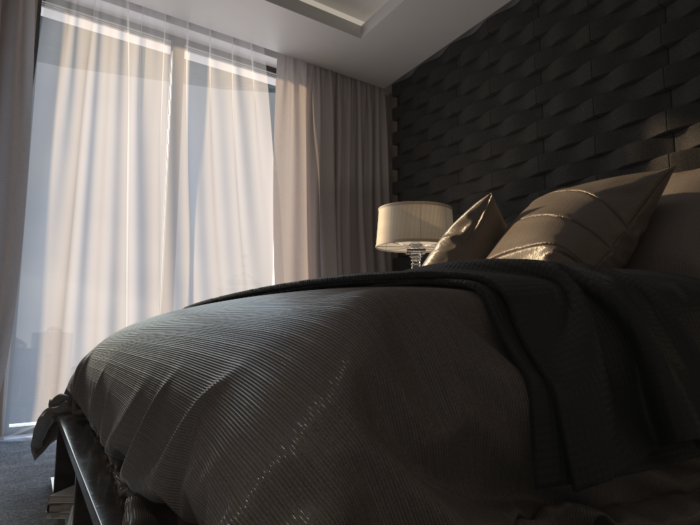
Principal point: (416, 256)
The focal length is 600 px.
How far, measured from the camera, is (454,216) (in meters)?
3.96

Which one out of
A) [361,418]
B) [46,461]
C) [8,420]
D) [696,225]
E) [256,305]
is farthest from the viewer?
[8,420]

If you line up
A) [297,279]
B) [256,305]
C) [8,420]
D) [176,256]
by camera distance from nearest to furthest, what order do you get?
1. [256,305]
2. [8,420]
3. [176,256]
4. [297,279]

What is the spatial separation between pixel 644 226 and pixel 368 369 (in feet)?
4.93

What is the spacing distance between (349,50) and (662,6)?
7.23ft

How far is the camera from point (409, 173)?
177 inches

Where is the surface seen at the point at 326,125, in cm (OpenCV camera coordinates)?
(-67, -97, 447)

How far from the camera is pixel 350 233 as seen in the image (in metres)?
4.47

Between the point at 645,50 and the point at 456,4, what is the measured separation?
4.31 feet

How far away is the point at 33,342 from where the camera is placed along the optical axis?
3119 mm

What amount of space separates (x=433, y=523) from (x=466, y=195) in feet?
11.3

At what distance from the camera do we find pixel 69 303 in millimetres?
3298

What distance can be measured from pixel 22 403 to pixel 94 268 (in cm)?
77

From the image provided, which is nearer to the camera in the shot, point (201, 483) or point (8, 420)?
point (201, 483)

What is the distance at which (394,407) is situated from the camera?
0.58 meters

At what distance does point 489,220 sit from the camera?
2.09 meters

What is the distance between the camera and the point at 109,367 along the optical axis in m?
1.27

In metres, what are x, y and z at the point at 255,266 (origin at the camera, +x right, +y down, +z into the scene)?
(-1.08, 0.07, 4.03)

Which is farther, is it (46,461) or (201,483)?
(46,461)

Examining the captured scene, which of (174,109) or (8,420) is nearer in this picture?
(8,420)

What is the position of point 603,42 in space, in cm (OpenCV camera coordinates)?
(95, -108, 303)

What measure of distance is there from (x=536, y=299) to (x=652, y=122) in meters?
2.31

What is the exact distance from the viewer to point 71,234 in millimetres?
3311
